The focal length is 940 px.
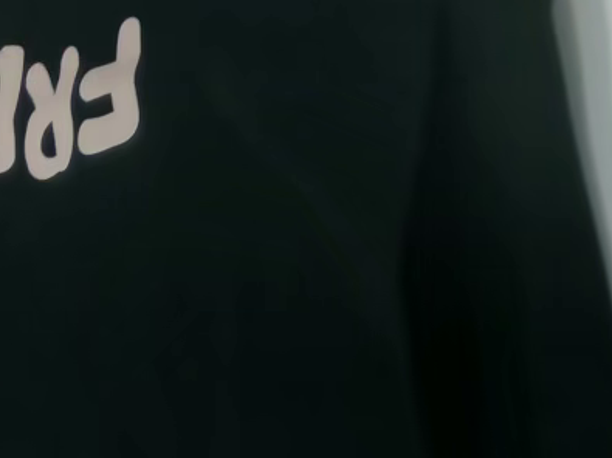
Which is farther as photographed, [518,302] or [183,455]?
[183,455]

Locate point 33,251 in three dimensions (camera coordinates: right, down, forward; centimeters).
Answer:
(-10.7, 0.9, 36.9)

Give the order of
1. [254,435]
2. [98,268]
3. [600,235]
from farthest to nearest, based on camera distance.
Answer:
1. [98,268]
2. [254,435]
3. [600,235]

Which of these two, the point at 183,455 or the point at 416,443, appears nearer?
the point at 416,443

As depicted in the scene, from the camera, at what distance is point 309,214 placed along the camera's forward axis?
27.6 centimetres

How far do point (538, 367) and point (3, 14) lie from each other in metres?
0.295

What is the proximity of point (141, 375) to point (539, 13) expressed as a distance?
172mm

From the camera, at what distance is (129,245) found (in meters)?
0.330

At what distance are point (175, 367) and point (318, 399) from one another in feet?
0.203

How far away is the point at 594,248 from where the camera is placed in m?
0.218

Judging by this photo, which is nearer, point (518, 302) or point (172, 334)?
point (518, 302)

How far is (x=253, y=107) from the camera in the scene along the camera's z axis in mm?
299

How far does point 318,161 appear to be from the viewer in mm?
277

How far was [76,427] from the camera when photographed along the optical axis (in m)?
0.334

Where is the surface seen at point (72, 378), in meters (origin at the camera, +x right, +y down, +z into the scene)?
(-0.085, 0.054, 0.340)

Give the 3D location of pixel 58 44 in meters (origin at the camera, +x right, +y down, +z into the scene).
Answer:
(-0.099, -0.074, 0.381)

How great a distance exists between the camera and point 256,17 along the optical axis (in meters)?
0.305

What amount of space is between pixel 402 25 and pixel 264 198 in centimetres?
6.7

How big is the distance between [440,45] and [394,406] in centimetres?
9.7

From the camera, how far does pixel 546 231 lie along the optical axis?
22.6 centimetres

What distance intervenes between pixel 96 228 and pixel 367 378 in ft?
0.451

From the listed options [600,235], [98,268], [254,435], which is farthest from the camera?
[98,268]

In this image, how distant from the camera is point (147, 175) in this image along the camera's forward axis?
1.079ft
